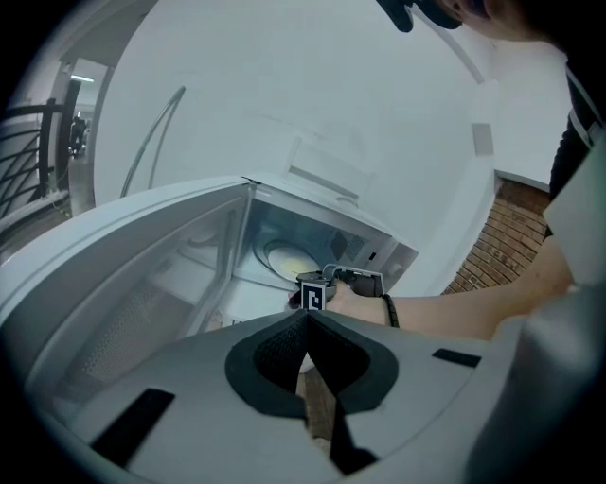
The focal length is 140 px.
What's the depth of the spot at pixel (178, 178) in this frame (inches)? No need to be exact. Reply in plain English.
Answer: About 19 inches.
Compared to the plate at (287, 259), how much farther from the lens is the spot at pixel (435, 265) (inches)? No need to be exact. Reply in plain English. (Use 'missing' if it's out of view.)
Answer: About 15 inches further away.
Looking at this photo, what's the depth of the spot at pixel (184, 216) (inches)? No need to be exact. Reply in plain English.
Answer: Approximately 4 inches.
